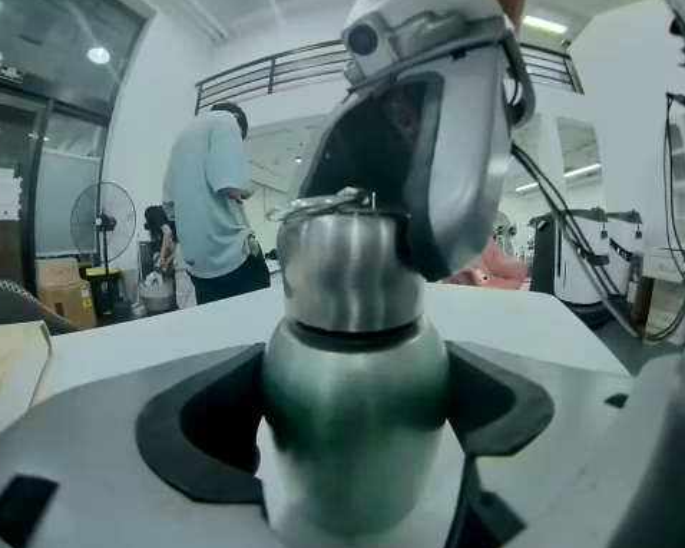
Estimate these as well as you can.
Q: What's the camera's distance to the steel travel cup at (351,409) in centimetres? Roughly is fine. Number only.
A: 7
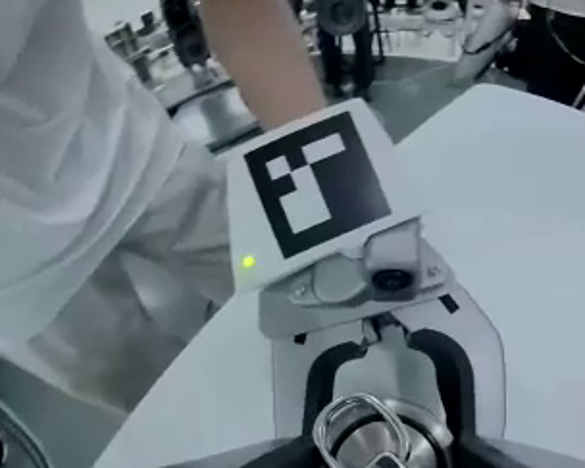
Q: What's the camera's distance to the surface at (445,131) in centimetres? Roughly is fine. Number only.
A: 43
